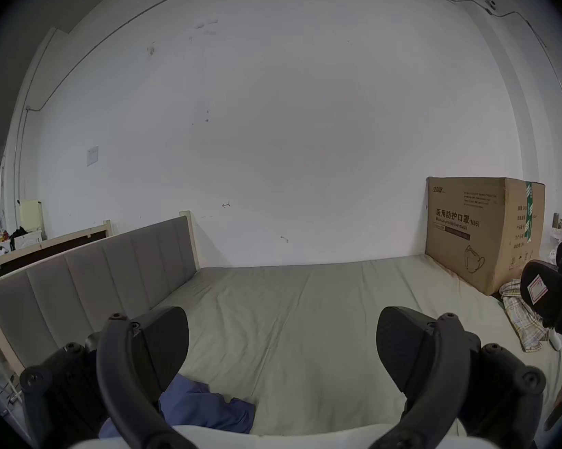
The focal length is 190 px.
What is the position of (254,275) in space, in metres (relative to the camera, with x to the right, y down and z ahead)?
(-0.147, 0.281, 1.035)

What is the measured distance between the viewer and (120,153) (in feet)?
3.695

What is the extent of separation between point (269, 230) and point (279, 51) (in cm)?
114.1

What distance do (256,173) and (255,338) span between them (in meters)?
0.835

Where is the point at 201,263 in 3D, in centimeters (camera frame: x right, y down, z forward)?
(-52.8, 26.3, 121.5)

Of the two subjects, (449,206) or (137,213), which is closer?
(449,206)

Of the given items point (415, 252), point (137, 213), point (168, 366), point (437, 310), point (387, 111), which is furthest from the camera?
point (137, 213)

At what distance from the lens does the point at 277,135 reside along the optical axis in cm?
101.4

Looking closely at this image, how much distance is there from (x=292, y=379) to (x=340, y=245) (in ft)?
2.716

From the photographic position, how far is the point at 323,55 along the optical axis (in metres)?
0.868

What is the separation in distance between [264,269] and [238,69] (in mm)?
1251

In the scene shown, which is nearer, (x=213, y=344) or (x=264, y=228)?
(x=213, y=344)

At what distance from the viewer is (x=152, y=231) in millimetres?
788

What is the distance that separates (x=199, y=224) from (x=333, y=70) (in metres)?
1.261

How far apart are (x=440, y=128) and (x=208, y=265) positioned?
178.1 centimetres

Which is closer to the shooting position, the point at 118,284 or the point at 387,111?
the point at 118,284

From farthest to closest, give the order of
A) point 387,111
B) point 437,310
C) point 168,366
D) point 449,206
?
point 387,111 > point 449,206 > point 437,310 > point 168,366

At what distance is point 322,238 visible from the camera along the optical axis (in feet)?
3.616

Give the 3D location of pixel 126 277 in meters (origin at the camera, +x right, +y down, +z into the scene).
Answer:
(-0.605, 0.208, 0.589)

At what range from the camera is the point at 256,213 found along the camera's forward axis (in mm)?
1116

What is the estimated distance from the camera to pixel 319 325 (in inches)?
23.16

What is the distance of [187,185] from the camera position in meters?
1.125

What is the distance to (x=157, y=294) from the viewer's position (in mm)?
749
